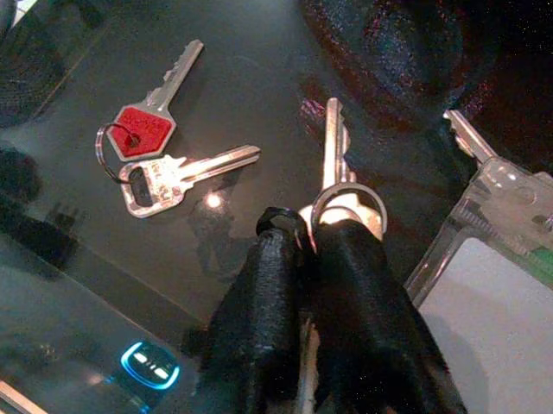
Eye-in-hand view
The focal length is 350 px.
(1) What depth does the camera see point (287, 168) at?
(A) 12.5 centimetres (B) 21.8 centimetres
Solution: (A)
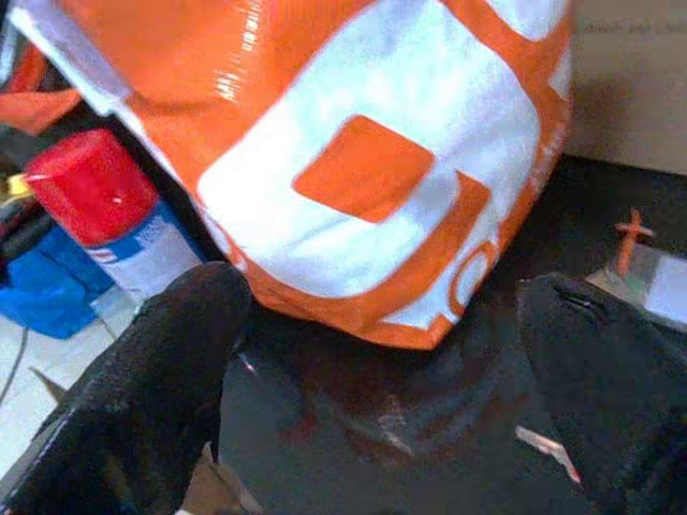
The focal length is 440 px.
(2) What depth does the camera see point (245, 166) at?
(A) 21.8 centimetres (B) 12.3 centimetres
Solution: (A)
